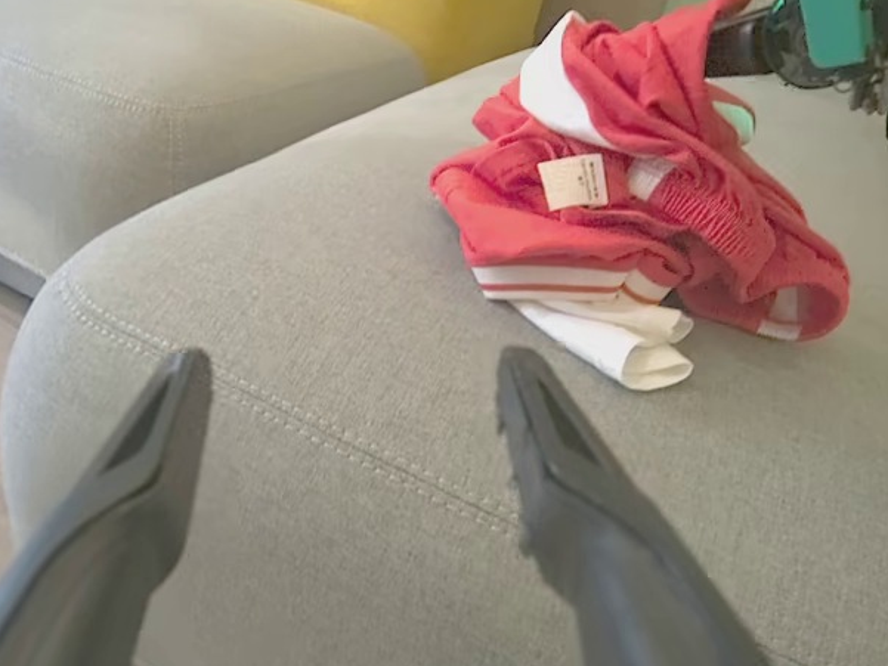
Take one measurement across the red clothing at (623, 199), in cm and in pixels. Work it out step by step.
Actual span ~ 14.1 cm
Opposite edges: (464, 255), (749, 156)
Span in pixels = sqrt((749 - 464)**2 + (255 - 156)**2) = 302 px
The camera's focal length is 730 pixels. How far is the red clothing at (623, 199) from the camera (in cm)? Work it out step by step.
Distance = focal length * actual span / span in pixels = 730 * 14.1 / 302 = 34.1 cm
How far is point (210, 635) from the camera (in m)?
0.371
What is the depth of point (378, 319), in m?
0.365
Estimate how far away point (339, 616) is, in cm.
32.0
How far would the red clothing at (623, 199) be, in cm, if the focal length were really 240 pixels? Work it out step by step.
Distance = focal length * actual span / span in pixels = 240 * 14.1 / 302 = 11.2 cm
